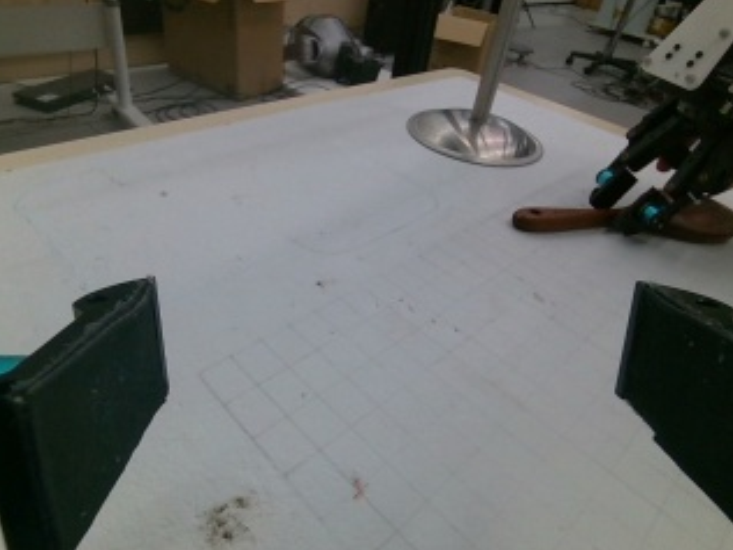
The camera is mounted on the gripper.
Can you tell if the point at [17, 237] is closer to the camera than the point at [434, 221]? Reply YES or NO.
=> YES
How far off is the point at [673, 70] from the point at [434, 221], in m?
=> About 0.195 m
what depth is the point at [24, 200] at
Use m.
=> About 0.349 m
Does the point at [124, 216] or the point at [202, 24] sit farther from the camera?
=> The point at [202, 24]
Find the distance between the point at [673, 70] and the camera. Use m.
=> About 0.363 m
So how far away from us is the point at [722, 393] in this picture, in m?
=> About 0.075 m
